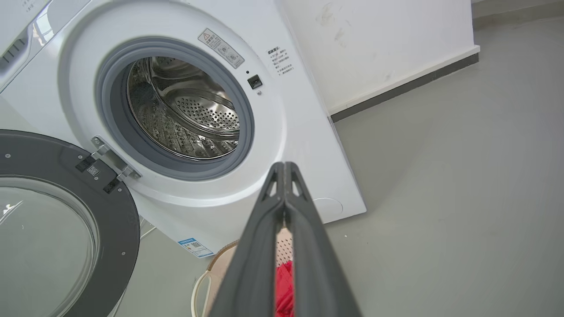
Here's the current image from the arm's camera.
The z-distance from the camera to the point at 285,150 is 0.50 m.
For the point at 91,255 versus the point at 411,176, the deeper object is the point at 411,176.
The camera is separated from the point at 279,36 by 0.36 m.
The estimated depth of the point at 89,77 from the camera is 0.43 m.
The range from the camera to the point at 427,32 is 0.85 m.
The point at 76,103 lies at roughly 0.47 m from the camera.
